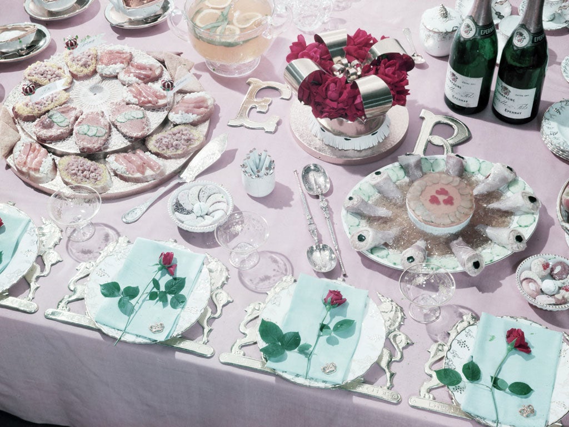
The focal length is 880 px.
The mint green napkin located at 141,279 measures 0.12 m across.
The span of the napkin with red rose located at 323,329 from edge to edge is 0.12 m.
From the viewpoint of this photo, the mint green napkin located at 141,279 is 1.40 m away.
distance from the napkin with red rose located at 323,329 to the silver ladle located at 318,189 is roughly 0.30 m
